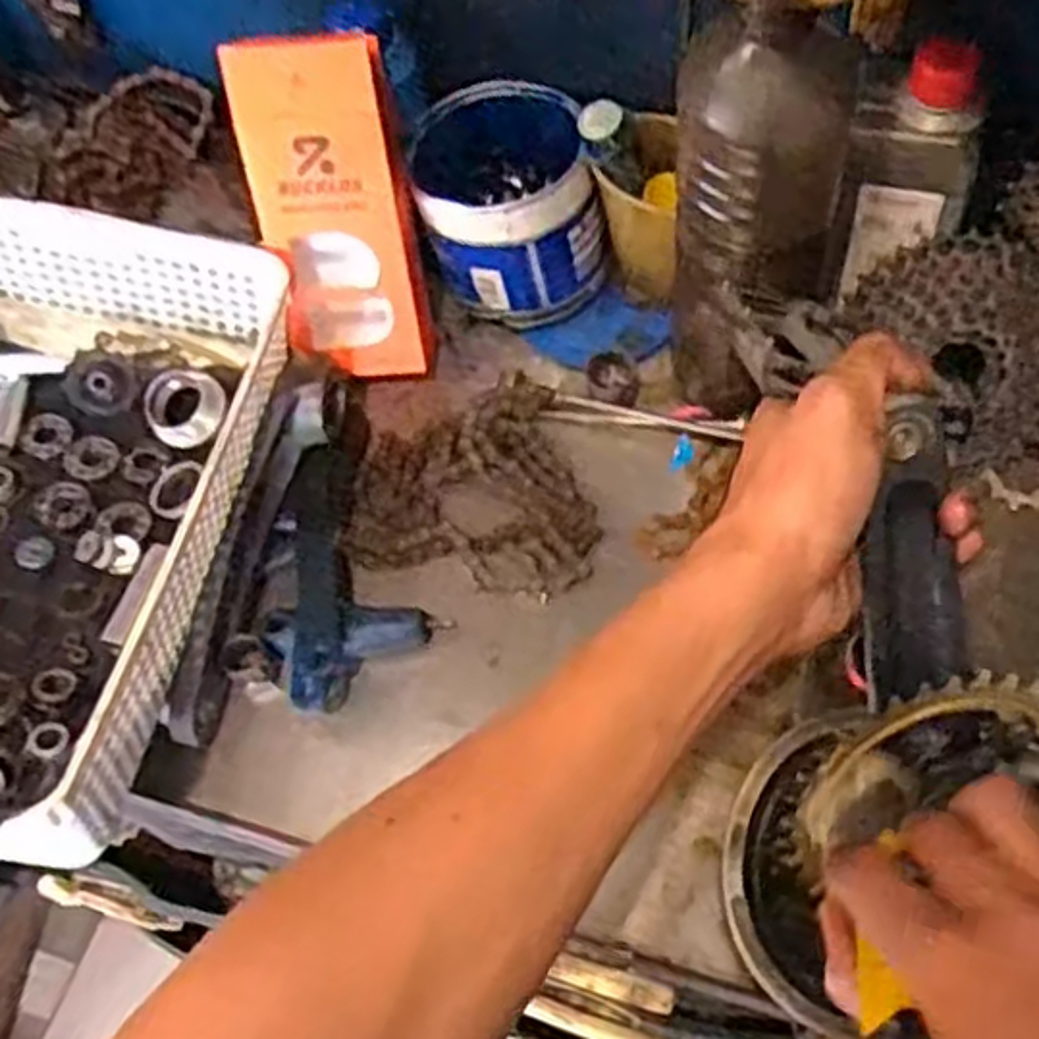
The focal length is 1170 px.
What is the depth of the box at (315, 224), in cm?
62.7
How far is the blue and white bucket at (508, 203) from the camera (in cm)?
66.7
